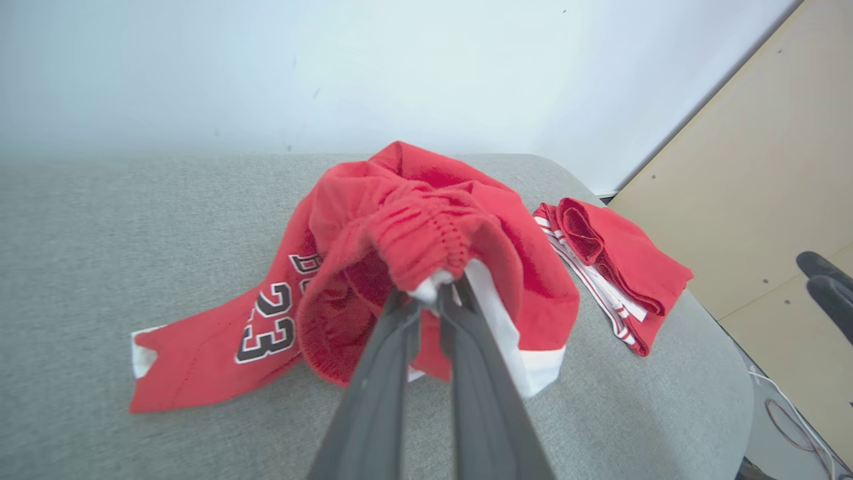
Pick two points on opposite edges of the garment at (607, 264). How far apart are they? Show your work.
Physical size ≈ 16.7 cm
Edges: (539, 207), (666, 314)
Size in the image = √((666 - 539)² + (314 - 207)²) = 166 px
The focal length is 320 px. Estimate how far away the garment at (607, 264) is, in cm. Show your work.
Distance = focal length · physical size / size in the image = 320 · 16.7 / 166 = 32.2 cm
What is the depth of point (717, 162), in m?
1.06
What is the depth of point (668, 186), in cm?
120.0
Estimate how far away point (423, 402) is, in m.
0.20
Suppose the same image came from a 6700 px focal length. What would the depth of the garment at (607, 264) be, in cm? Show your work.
Distance = focal length · physical size / size in the image = 6700 · 16.7 / 166 = 674.0 cm
